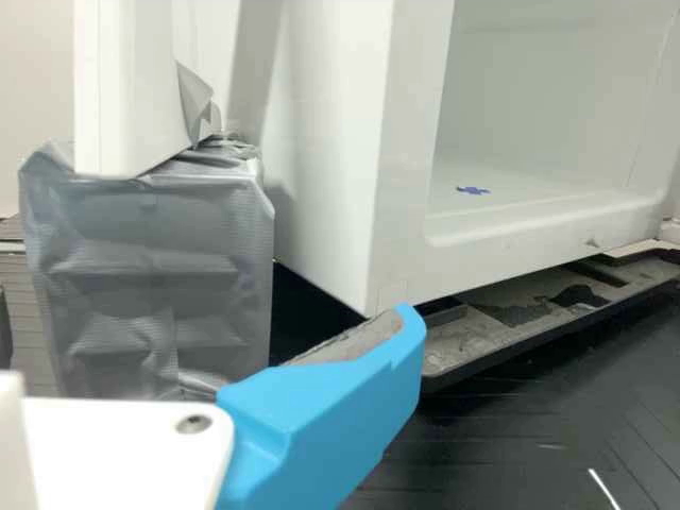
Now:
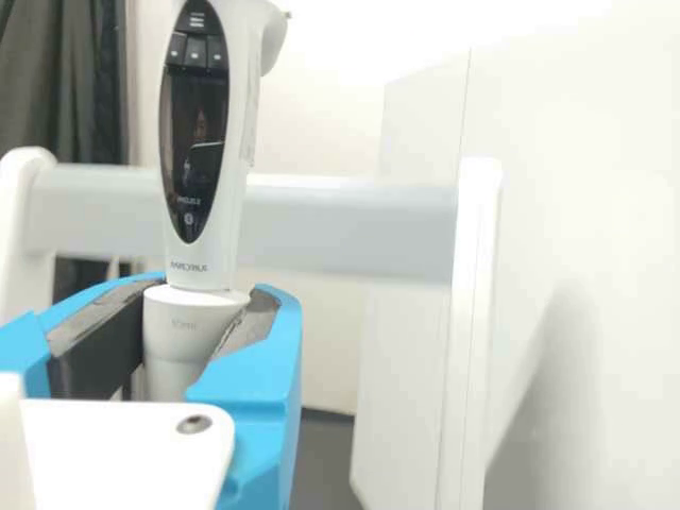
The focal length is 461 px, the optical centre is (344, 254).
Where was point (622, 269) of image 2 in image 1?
out of view
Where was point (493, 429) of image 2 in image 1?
out of view
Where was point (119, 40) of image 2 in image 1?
out of view
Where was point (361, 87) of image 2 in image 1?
out of view
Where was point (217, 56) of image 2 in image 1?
out of view
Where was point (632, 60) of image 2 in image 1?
out of view
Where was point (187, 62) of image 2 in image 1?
out of view
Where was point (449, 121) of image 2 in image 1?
out of view
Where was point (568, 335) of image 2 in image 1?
out of view
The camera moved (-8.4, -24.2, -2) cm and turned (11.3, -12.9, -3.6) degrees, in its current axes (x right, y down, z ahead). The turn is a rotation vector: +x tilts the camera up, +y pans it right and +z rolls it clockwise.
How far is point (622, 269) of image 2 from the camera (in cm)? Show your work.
In image 1: out of view, so can't triangulate
Estimated depth ≈ 22.7 cm
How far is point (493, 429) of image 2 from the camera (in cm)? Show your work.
In image 1: out of view, so can't triangulate
Estimated depth ≈ 31.5 cm
